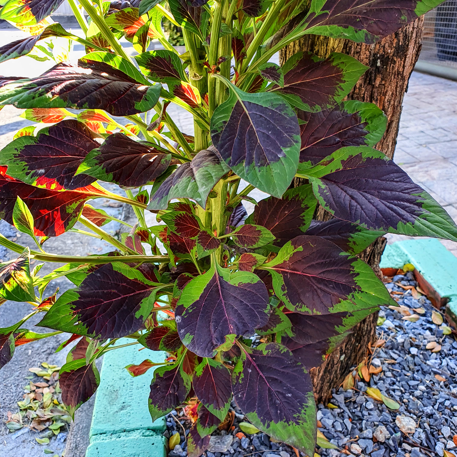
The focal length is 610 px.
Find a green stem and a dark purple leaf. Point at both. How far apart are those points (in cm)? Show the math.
Green stem: at (197, 83), depth ≈ 70.1 cm
Dark purple leaf: at (324, 279), depth ≈ 72.6 cm
Offset across the image ≈ 27.2 cm
Depth offset = 72.6 - 70.1 = 2.5 cm
Distance = √(offset across the image² + depth offset²) = √(27.2² + 2.5²) = 27.3 cm
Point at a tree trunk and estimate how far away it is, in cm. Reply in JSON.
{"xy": [389, 98], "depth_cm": 92.7}
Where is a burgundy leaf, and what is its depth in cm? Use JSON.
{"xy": [104, 303], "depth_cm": 72.6}
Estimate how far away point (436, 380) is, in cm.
116.8
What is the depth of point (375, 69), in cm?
89.3
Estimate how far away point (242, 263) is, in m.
0.74
